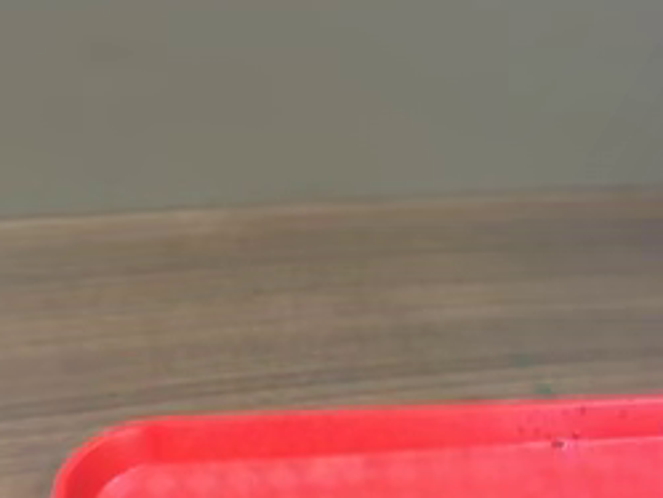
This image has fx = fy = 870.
**Would you say the spot at pixel (214, 419) or the spot at pixel (408, 33) is farther from the camera?**
The spot at pixel (408, 33), by depth.

**Find the distance between the spot at pixel (336, 190) and the camera. Answer in mm. A rough figure will do.**
Roughly 658mm from the viewpoint.

**camera to the spot at pixel (203, 451) distance pls
Answer in mm. A rough figure will do.**
About 371mm from the camera.

**the spot at pixel (382, 456) vs the spot at pixel (190, 81), which is further away**
The farther one is the spot at pixel (190, 81).

**Where along the depth axis is the spot at pixel (339, 187), counting from the camera? Answer in mm. A rough figure will do.**
Estimated at 657mm.

**How much is the distance from the spot at pixel (382, 456) to the spot at pixel (190, 81)? Answer in mm. A rough figure will do.**
roughly 309mm

**How far is the spot at pixel (203, 451) located from the spot at pixel (339, 187)? Answer in mm. A rough figure will do.**
Around 321mm, point to point.

